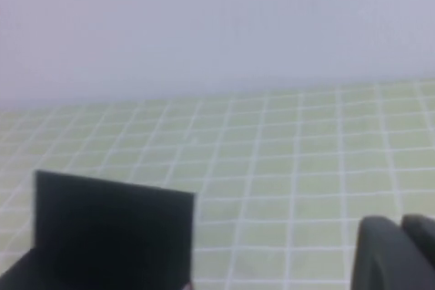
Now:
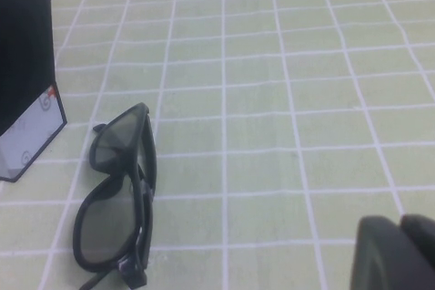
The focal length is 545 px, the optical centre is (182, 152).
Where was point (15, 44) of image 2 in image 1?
[158, 249]
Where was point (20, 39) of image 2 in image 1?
[162, 245]
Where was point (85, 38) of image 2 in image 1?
[211, 215]
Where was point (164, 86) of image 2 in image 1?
[288, 276]
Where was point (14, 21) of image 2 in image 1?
[157, 229]
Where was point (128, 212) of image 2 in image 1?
out of view
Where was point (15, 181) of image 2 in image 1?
out of view
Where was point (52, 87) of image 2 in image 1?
[187, 285]
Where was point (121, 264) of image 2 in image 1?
out of view
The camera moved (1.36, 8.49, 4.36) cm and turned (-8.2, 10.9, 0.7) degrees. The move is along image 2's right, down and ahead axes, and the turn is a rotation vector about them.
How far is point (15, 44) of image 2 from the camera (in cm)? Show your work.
Same point in image 1: (158, 249)
Lens distortion: small
Corrected for the turn = (158, 249) rotated by (8.2, -10.9, -0.7) degrees = (54, 172)
Disparity in y = 172 − 44 = 128 px
Pixels from centre = 172 − 152 = 20 px
Depth = (focal length × move down − pixels from centre × move ahead) / disparity = (545 × 8.49 − 20 × 4.36) / 128 = (4627.05 − 87.2) / 128 = 4539.85 / 128 = 35.5 cm
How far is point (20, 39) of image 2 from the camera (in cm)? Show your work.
Same point in image 1: (162, 245)
Lens distortion: small
Corrected for the turn = (162, 245) rotated by (8.2, -10.9, -0.7) degrees = (58, 168)
Disparity in y = 168 − 39 = 129 px
Pixels from centre = 168 − 152 = 16 px
Depth = (focal length × move down − pixels from centre × move ahead) / disparity = (545 × 8.49 − 16 × 4.36) / 129 = (4627.05 − 69.76) / 129 = 4557.29 / 129 = 35.3 cm
